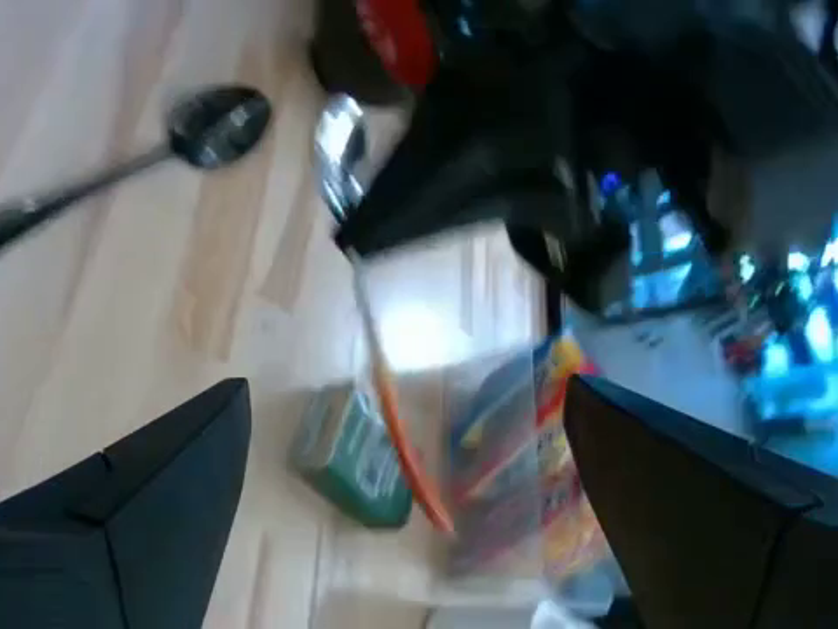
approach-axis distance from the gripper tips to the thin metal spoon located at column 217, row 123	24.9 cm.
lateral correction for the thin metal spoon located at column 217, row 123	9.8 cm left.
Fingers up or down in cam image for the thin metal spoon located at column 217, row 123	Up.
